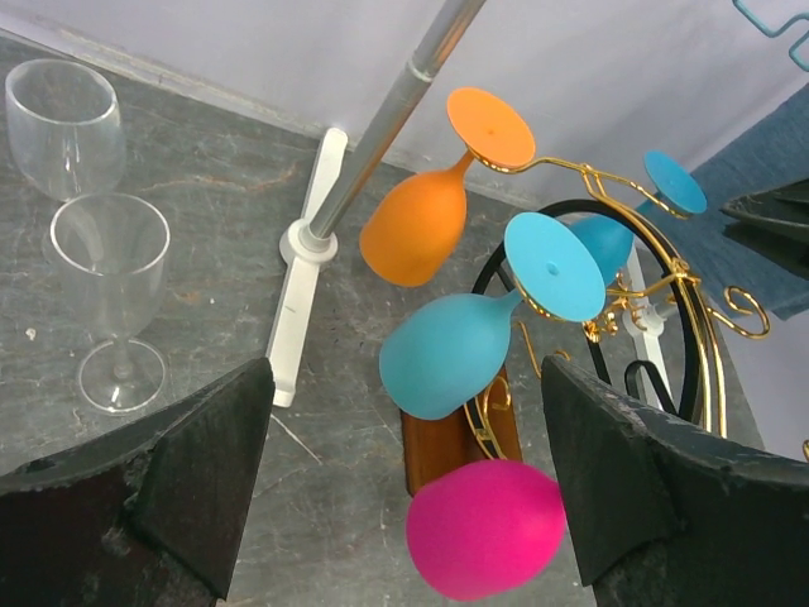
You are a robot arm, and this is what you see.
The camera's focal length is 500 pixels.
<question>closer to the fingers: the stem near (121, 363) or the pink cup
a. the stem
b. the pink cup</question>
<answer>b</answer>
